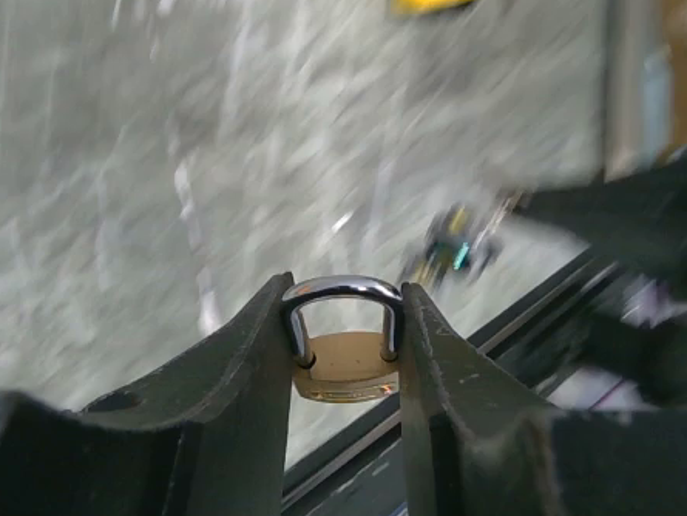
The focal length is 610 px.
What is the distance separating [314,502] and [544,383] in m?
0.260

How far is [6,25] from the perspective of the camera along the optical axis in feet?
0.655

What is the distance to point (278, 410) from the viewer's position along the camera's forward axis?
0.363 ft

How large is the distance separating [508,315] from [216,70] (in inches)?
12.71

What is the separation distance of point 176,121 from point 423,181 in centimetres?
16.6

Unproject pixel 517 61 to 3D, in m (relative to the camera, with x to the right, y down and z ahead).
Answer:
(0.119, -0.134, 0.399)

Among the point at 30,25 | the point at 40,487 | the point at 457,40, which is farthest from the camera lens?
the point at 457,40

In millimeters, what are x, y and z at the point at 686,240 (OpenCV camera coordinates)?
(119, -6, 203)

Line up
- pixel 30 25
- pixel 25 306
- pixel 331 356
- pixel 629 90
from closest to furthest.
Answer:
1. pixel 331 356
2. pixel 30 25
3. pixel 25 306
4. pixel 629 90

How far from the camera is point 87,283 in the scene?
0.244 m

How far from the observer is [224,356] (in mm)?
97

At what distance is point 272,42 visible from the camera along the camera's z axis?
268 millimetres

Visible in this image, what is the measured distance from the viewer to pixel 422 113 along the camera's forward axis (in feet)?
1.142

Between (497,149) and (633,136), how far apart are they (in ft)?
0.477

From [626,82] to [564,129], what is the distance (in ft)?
0.209

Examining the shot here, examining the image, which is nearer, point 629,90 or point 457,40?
point 457,40

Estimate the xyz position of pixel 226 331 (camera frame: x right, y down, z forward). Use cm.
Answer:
(-2.0, 1.3, 10.8)

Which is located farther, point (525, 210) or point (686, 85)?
point (686, 85)

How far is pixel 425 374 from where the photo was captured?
0.091 meters

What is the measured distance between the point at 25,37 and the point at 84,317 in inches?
4.22

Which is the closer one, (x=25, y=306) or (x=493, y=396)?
(x=493, y=396)

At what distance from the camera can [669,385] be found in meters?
0.477

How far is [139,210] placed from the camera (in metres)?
0.250
